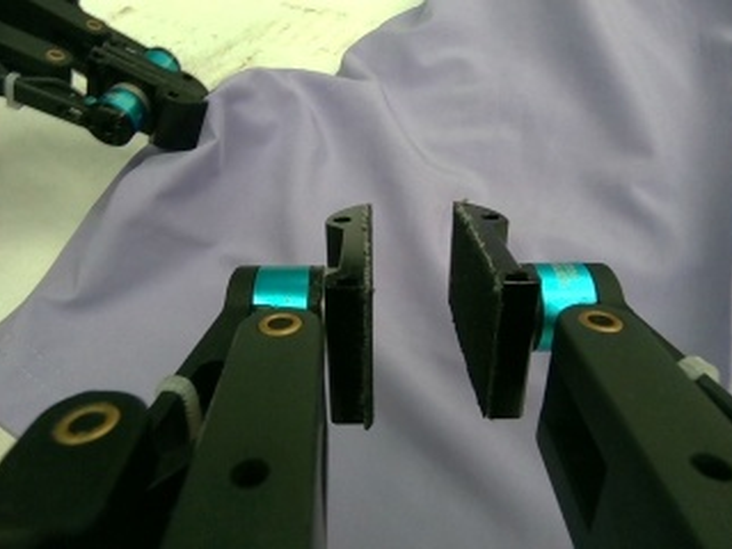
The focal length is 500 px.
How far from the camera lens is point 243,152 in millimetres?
215

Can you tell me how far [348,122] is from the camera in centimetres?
21.9

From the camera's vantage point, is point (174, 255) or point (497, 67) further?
point (497, 67)

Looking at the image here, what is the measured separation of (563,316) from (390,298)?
0.104 m

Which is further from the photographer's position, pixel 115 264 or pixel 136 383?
pixel 115 264

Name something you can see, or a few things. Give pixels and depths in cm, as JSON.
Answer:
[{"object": "hem", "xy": [28, 369], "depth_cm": 17.6}]

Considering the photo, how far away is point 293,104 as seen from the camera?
0.223 m

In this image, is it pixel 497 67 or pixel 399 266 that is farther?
pixel 497 67

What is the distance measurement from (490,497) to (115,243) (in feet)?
0.534

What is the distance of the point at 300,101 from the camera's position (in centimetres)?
22.3

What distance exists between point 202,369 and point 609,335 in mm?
57

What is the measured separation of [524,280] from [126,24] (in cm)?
34.1

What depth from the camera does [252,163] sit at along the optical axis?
0.213 meters

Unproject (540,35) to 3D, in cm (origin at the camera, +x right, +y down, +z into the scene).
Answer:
(9.1, -12.4, 25.5)

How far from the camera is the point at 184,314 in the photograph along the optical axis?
0.180 meters

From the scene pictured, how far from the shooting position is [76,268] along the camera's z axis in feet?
0.643

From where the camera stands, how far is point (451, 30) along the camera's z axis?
26.4 centimetres

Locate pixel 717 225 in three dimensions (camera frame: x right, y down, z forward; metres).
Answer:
(0.126, -0.018, 0.175)
